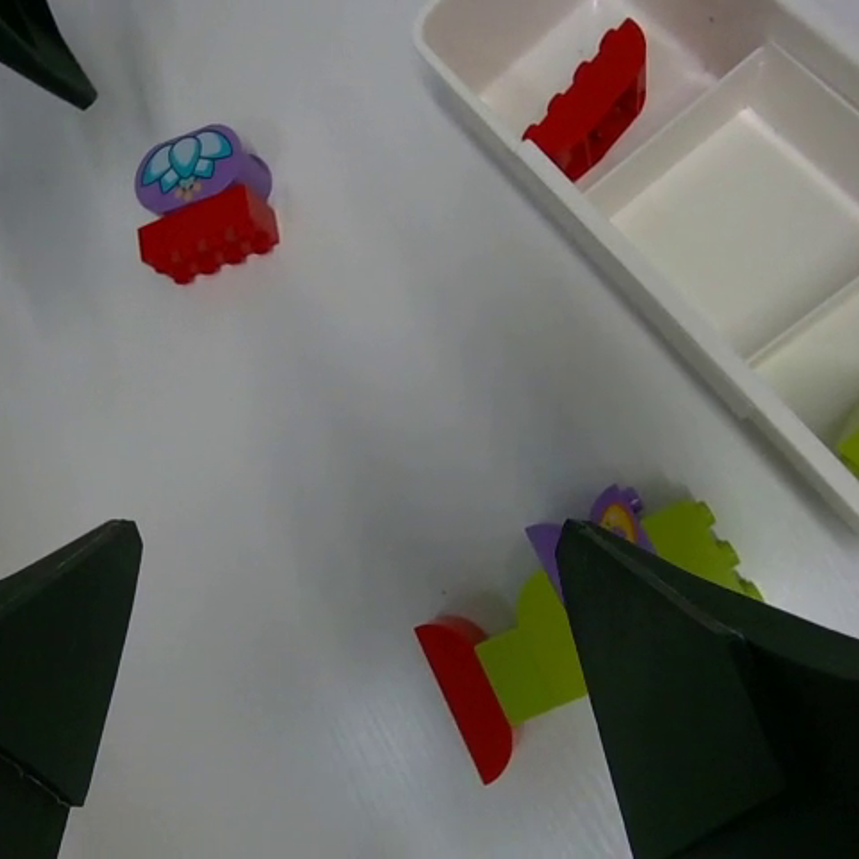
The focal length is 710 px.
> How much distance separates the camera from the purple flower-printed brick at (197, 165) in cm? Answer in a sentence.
Its depth is about 34.5 cm.
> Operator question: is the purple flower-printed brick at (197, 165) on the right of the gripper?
No.
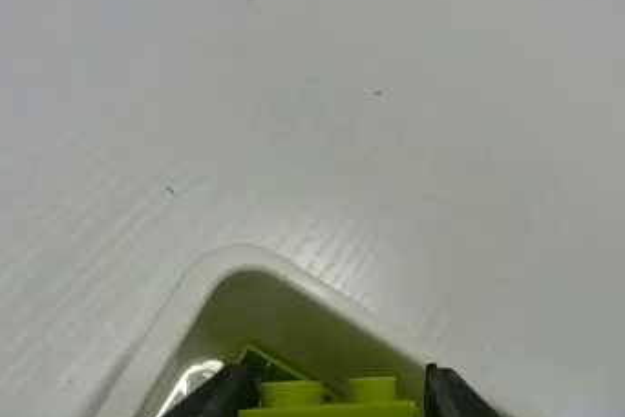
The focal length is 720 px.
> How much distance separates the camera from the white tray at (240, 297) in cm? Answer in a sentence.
Its depth is about 15.9 cm.
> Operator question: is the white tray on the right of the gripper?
No.
